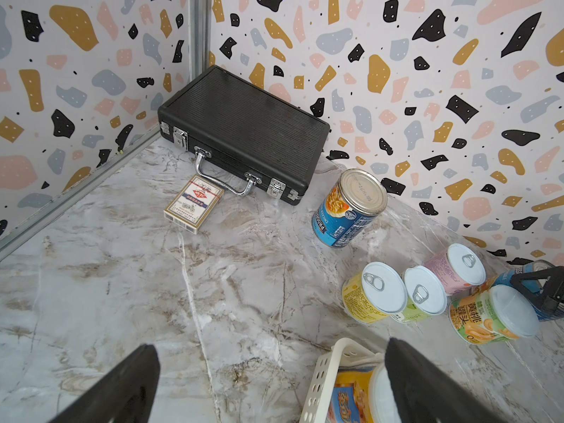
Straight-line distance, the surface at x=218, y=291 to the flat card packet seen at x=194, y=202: 0.139 metres.
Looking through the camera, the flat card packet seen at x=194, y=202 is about 0.384 metres away.
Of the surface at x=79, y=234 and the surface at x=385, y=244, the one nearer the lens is the surface at x=79, y=234.
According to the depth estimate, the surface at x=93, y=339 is 0.269 metres from the camera.
